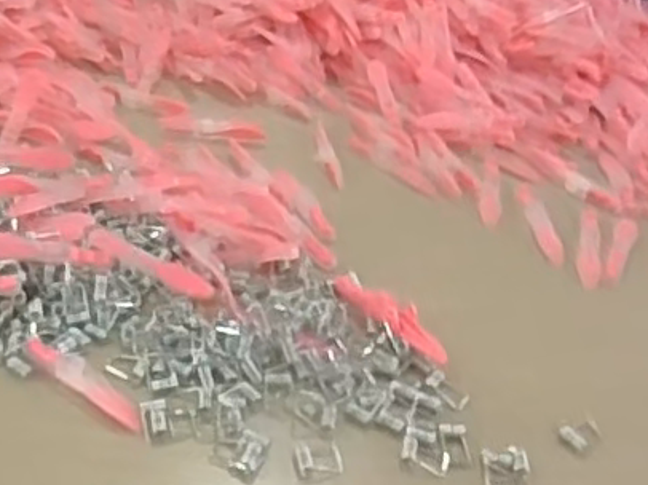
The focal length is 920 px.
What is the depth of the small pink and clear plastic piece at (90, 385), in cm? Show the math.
Opposite edges: (26, 343), (142, 425)
Physical size ≈ 7.3 cm
Size in the image = √((142 - 26)² + (425 - 343)²) = 142 px
Distance from the camera = focal length × physical size / size in the image = 920 × 7.3 / 142 = 47.3 cm
